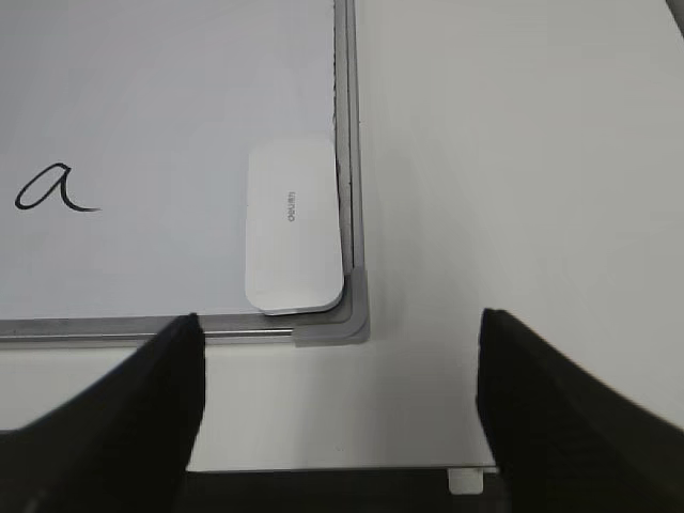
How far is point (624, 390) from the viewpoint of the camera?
27.8cm

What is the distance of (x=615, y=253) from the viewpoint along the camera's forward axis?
31.3 centimetres

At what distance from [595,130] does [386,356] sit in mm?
210

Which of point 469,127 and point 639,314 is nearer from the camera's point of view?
point 639,314

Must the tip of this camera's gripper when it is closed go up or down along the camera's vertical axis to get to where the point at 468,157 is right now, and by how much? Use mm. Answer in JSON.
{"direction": "up", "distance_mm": 79}

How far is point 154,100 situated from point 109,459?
36.4 centimetres

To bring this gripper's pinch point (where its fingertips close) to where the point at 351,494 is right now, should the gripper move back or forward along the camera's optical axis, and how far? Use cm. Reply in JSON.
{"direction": "forward", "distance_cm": 14.2}

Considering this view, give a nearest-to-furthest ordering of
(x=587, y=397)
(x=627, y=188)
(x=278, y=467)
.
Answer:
(x=587, y=397) < (x=278, y=467) < (x=627, y=188)

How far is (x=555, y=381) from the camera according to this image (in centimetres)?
8.8

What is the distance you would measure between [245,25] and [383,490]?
352 millimetres

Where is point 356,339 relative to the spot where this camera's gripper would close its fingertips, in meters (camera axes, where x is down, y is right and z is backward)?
(0.031, 0.008, -0.170)

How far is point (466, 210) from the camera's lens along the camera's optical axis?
33.4cm

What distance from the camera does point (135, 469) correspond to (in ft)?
0.27

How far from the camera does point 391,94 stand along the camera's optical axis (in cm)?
38.4

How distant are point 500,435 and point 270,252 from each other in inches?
8.10

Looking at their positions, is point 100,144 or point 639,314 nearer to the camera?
point 639,314

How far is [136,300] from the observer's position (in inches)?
12.46

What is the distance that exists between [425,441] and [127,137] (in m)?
0.29

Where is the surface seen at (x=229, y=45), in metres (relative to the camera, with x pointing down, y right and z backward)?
(-0.151, -0.091, -0.415)

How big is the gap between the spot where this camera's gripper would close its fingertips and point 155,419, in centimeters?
4.4

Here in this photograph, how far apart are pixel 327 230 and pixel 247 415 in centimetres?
11.0

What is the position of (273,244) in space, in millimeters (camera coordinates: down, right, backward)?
(4, -41, -300)

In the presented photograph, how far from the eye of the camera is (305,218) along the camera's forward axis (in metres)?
0.31

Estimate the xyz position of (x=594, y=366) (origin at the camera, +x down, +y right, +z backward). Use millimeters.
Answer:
(69, 135, -284)

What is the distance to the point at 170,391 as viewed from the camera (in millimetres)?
96

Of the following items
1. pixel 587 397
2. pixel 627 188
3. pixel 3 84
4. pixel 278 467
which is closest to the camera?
pixel 587 397

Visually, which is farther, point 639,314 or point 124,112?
point 124,112
